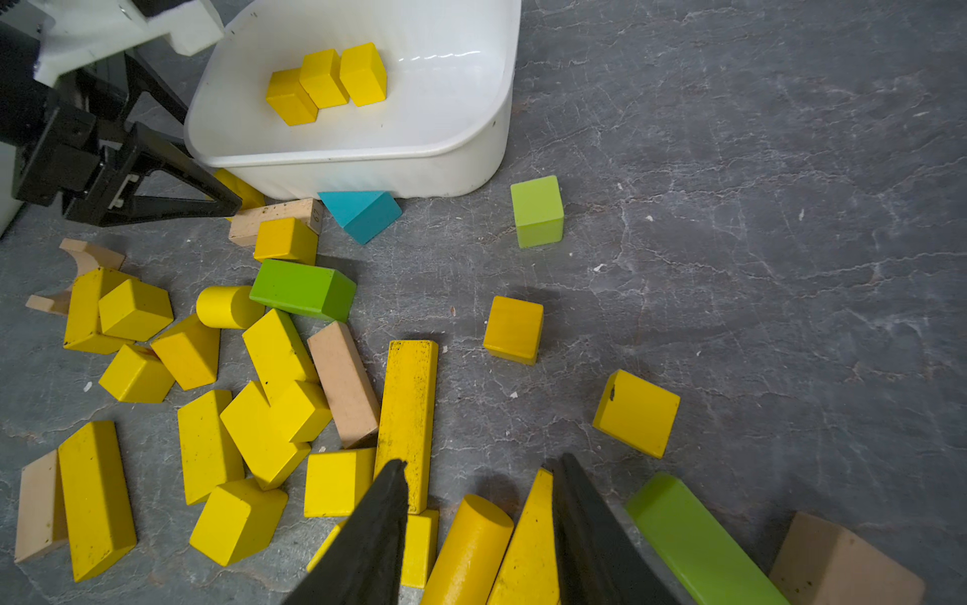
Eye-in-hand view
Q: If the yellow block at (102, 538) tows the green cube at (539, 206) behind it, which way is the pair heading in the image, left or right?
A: left
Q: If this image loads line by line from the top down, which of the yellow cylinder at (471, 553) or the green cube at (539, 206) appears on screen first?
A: the green cube
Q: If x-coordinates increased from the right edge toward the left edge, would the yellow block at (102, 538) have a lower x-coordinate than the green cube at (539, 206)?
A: no
